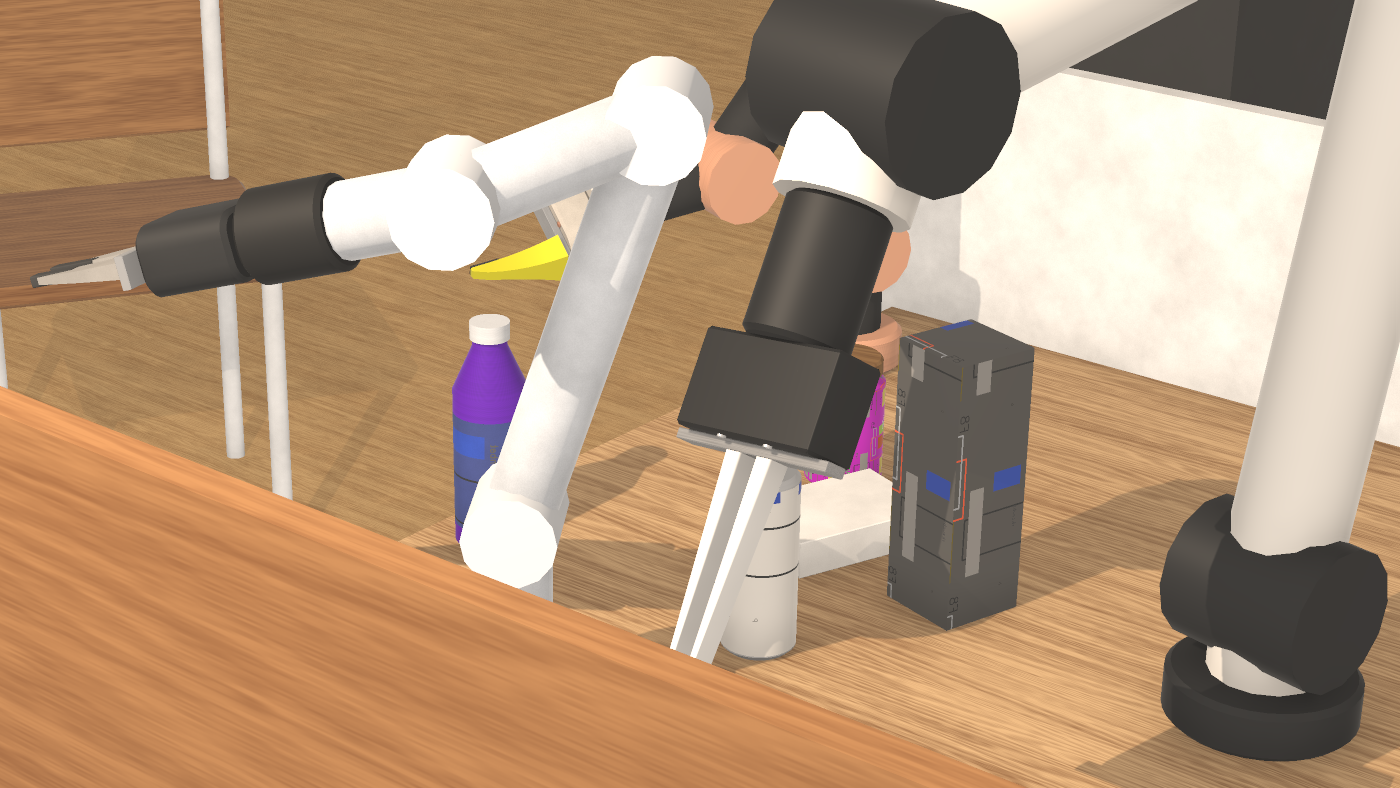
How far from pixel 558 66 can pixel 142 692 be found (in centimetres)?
518.8

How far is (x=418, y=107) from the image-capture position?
5.838 metres

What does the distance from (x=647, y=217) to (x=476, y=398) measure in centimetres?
40.2

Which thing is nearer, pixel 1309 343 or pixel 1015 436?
pixel 1309 343

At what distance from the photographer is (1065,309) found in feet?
7.496

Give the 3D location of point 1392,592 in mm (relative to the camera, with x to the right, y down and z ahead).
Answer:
(509, 146, 1869)

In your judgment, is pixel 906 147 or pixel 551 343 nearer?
pixel 906 147

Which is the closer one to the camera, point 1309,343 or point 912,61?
point 912,61

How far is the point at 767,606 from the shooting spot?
68.40 inches

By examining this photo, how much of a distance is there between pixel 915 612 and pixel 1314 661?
1.033 feet

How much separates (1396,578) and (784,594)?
0.484 m

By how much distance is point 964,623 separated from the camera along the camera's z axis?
1810mm

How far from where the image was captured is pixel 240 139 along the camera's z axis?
5584mm

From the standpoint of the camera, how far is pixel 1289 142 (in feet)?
6.884

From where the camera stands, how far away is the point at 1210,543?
1651mm

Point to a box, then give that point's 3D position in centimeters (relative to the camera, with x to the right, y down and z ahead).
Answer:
[959,472], at (17.9, 5.4, 175.6)

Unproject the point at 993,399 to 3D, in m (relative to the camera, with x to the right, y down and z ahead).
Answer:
(0.202, 0.004, 1.752)

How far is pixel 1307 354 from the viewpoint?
5.231ft
